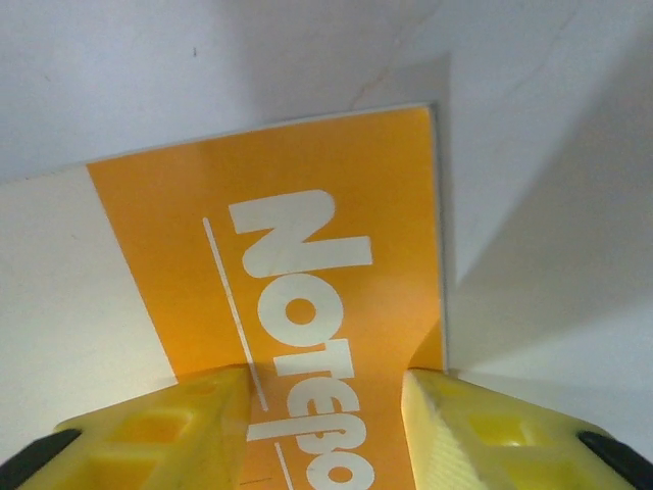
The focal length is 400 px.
> camera to pixel x=349, y=61 distance pls
[meters] Just the number.
0.062
> Does pixel x=412, y=243 lie beyond 0.17 meters of the camera?
no
> Which object has the greater depth, pixel x=442, y=226 or pixel x=209, y=308?
pixel x=209, y=308
> If I'm looking through this camera, how far away is pixel x=303, y=185 (meters)? Just the number.
0.074
> Estimate the distance from the camera to pixel x=293, y=182. [meters] Just the number.
0.075
> I'd like the distance from the camera to pixel x=417, y=190. [meters] Just the number.
0.069
